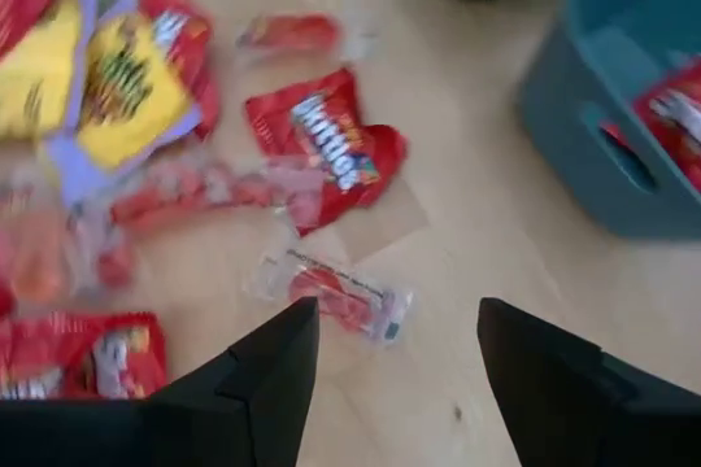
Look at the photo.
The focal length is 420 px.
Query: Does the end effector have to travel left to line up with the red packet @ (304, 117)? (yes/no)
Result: yes
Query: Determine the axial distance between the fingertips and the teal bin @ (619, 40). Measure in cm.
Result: about 19.0 cm
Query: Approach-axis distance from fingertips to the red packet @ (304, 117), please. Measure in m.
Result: about 0.134 m
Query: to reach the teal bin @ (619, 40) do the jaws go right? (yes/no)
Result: yes
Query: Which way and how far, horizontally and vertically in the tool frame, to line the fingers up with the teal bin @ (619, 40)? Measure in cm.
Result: right by 15.2 cm; up by 7.9 cm
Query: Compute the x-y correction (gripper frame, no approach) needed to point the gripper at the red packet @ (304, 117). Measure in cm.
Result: left by 3.9 cm; up by 3.7 cm
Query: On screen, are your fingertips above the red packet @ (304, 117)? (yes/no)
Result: no
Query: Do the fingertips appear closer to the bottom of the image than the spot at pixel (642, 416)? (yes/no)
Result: no
